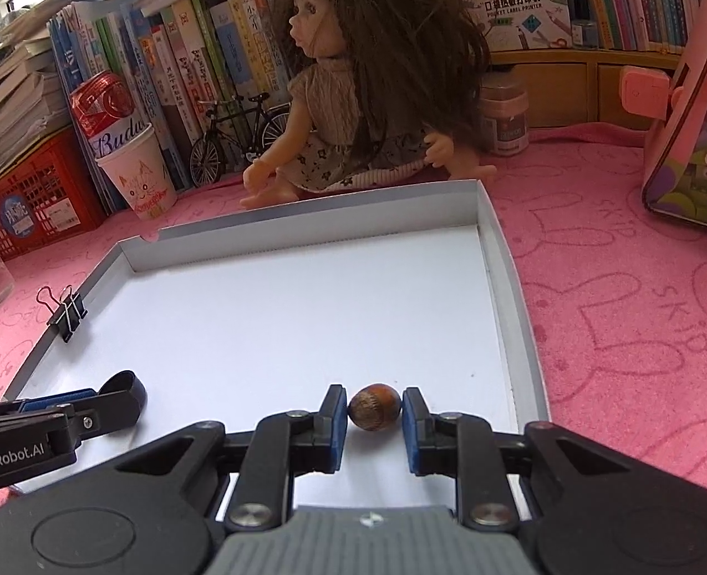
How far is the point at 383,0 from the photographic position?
9.37 inches

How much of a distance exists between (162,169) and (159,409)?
0.32 meters

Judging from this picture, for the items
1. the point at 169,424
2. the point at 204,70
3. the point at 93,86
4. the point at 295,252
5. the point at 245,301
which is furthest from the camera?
the point at 204,70

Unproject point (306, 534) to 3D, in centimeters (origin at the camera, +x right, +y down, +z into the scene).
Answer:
(-0.7, 3.5, 5.1)

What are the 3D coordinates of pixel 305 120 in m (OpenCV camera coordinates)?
(-0.044, -0.150, 0.350)

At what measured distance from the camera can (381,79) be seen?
0.28 meters

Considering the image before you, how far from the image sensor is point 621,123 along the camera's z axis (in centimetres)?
33.8

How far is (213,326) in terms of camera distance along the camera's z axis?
249 millimetres

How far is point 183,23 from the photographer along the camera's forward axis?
0.37m

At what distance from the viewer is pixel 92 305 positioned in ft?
0.93

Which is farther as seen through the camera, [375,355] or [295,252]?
[295,252]

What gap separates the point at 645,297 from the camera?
7.30 inches

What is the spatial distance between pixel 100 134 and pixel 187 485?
0.43 metres

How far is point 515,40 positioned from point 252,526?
428 mm

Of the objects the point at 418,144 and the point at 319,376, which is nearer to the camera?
the point at 319,376

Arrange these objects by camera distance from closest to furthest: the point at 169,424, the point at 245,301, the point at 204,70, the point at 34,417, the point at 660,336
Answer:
the point at 34,417 < the point at 660,336 < the point at 169,424 < the point at 245,301 < the point at 204,70

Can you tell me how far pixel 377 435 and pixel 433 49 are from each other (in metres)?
0.25

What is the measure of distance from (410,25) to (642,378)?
0.26 m

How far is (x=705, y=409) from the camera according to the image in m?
0.13

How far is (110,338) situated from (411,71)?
0.29m

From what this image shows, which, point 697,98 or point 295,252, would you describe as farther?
point 295,252

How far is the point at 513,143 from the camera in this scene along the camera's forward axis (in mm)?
340

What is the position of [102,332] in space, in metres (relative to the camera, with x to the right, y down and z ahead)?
(-0.191, 0.033, 0.272)
